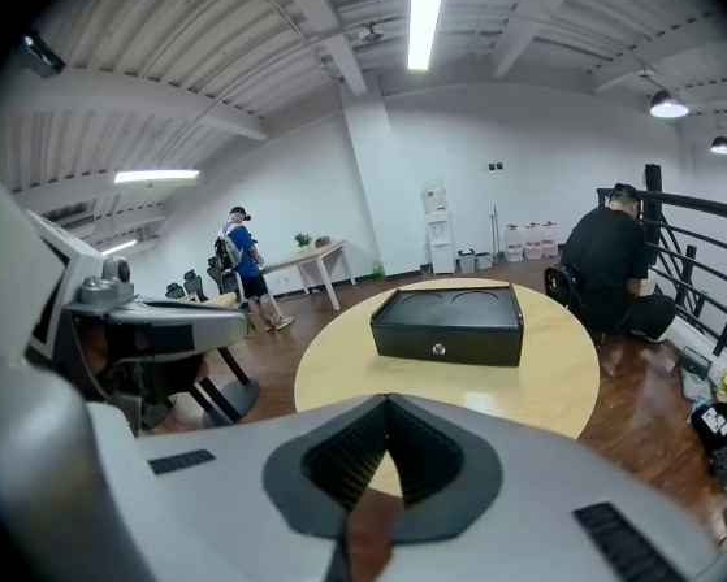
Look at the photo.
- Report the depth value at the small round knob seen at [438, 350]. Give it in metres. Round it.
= 0.28
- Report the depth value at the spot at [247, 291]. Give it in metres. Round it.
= 2.20
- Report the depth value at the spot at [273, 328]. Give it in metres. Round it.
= 2.45
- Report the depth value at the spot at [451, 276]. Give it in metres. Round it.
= 2.43
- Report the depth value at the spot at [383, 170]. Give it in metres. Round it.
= 2.33
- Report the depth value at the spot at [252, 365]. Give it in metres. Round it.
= 1.75
